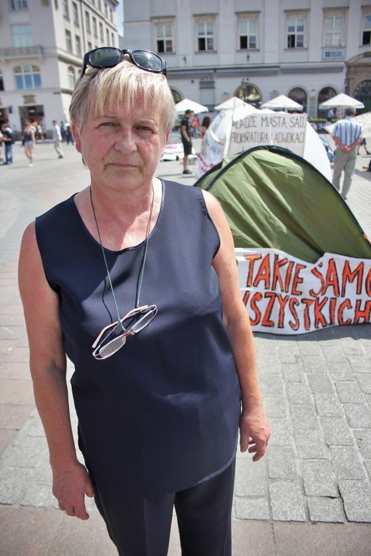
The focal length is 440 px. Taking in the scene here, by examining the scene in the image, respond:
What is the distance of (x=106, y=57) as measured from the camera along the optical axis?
1.21 meters

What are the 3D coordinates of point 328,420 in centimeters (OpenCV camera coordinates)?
(88, 88, 270)

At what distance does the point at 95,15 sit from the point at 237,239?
57.8 metres

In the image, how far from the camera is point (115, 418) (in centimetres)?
123

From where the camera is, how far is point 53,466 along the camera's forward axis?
4.45 ft

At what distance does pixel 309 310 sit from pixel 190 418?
276cm

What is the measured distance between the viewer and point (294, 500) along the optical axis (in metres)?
2.17

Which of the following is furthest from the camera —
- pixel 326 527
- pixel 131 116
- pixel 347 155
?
pixel 347 155

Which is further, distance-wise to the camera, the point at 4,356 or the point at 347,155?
the point at 347,155

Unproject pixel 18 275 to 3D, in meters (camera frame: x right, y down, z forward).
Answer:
(-0.48, -0.01, 1.26)

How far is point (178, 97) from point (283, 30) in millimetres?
10360

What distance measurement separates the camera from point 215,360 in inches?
51.5

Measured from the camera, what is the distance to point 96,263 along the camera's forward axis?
1.21 m

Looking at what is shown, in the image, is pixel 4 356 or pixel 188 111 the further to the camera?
pixel 188 111

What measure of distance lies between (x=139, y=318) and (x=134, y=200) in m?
0.37

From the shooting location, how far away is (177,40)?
122 feet

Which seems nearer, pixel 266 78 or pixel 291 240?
pixel 291 240

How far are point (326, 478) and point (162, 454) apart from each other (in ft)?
4.65

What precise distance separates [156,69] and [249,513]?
1987 millimetres

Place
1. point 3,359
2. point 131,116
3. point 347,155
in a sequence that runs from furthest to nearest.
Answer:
point 347,155, point 3,359, point 131,116

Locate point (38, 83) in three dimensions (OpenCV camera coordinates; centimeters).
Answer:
(-1378, -1815, 4081)

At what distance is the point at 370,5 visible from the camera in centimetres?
3603

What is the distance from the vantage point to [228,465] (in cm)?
141
